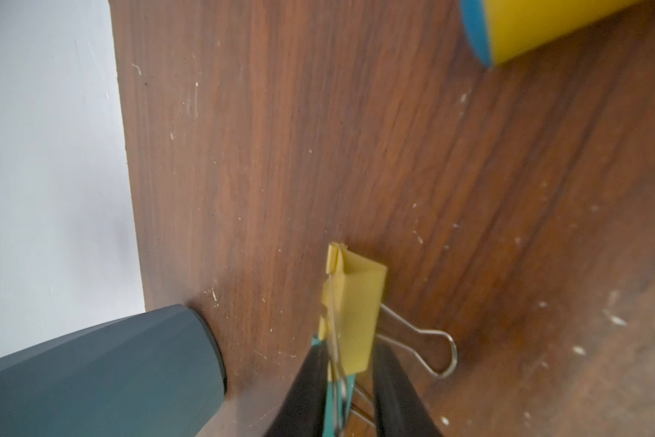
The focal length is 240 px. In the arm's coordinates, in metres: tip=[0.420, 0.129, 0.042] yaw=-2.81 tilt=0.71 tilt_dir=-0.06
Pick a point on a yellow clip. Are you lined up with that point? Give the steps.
Yellow clip: pixel (352, 310)
Spot straight below the gripper: (341, 360)
Error right in the image ~ -0.001 m
Error up in the image ~ 0.016 m
Image right, in the arm's axes = (cos(yaw), sin(yaw)) = (cos(-2.81), sin(-2.81)) = (-0.946, -0.326)
Image up, in the arm's axes = (-sin(yaw), cos(yaw)) = (0.326, -0.946)
Move = error right * image right + error up * image up = -0.001 * (-0.946, -0.326) + 0.016 * (0.326, -0.946) = (0.006, -0.015) m
Goal = tip + move = (0.420, 0.129) + (0.006, -0.015) = (0.426, 0.114) m
Length of the move = sqrt(0.006**2 + (-0.015)**2) = 0.016 m
Lined up (within 0.02 m)? 0.016 < 0.02, so yes
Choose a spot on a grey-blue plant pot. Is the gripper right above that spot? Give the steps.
Grey-blue plant pot: pixel (91, 377)
Spot straight below the gripper: (341, 360)
Error right in the image ~ -0.161 m
Error up in the image ~ -0.058 m
Image right, in the arm's axes = (cos(yaw), sin(yaw)) = (cos(-2.81), sin(-2.81)) = (-0.946, -0.326)
Image up, in the arm's axes = (-sin(yaw), cos(yaw)) = (0.326, -0.946)
Move = error right * image right + error up * image up = -0.161 * (-0.946, -0.326) + (-0.058) * (0.326, -0.946) = (0.133, 0.107) m
Goal = tip + move = (0.420, 0.129) + (0.133, 0.107) = (0.553, 0.236) m
Length of the move = sqrt(0.133**2 + 0.107**2) = 0.171 m
Lined up (within 0.02 m)? 0.171 >= 0.02, so no
